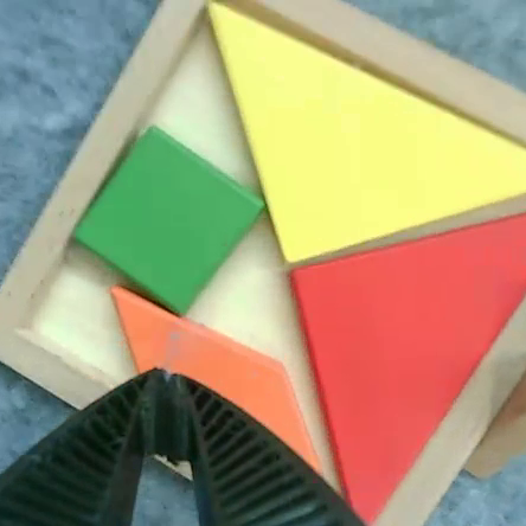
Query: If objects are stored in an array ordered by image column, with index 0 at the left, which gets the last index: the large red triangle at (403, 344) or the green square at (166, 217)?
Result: the large red triangle
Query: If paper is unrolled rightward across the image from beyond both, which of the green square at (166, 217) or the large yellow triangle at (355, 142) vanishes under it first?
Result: the green square
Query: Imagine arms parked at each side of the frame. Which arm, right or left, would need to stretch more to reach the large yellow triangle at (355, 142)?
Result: left
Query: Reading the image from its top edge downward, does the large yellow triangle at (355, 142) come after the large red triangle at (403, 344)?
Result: no
